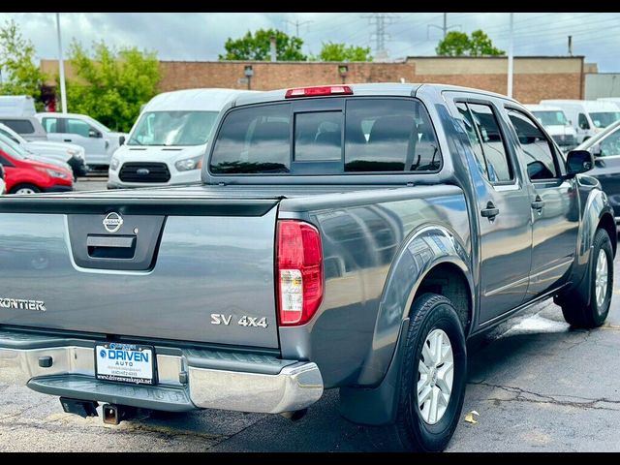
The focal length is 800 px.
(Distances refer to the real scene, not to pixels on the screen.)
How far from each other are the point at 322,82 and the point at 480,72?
35.5 feet

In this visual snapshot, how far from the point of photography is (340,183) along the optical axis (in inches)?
191

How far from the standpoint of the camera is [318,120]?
500 centimetres

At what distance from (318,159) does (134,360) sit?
1936mm

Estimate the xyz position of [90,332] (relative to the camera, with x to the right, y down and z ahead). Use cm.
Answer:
(-100, 46, 367)

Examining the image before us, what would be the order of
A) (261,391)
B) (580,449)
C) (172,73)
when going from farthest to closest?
(172,73) → (580,449) → (261,391)

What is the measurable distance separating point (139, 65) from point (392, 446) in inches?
1604

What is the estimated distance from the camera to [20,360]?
3.70 metres

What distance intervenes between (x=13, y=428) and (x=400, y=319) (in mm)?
2411

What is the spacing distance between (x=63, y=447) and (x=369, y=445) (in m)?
1.64

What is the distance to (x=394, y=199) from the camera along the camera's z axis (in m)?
3.79

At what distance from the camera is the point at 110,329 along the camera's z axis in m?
3.58

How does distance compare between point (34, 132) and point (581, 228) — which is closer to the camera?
point (581, 228)

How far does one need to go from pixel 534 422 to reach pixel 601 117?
94.1 ft

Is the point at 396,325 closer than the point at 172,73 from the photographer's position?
Yes

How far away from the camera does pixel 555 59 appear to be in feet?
174

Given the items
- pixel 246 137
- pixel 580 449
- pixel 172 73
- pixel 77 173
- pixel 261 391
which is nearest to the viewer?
pixel 261 391

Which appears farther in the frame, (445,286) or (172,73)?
(172,73)

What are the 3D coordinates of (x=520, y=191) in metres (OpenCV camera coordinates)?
(1.37, -0.27, 5.21)

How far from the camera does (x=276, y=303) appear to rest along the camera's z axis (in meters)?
3.20

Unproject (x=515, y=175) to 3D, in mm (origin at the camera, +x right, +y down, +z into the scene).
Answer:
(1350, -372, 5270)

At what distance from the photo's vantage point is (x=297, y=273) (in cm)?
318

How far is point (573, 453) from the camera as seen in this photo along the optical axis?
161 inches
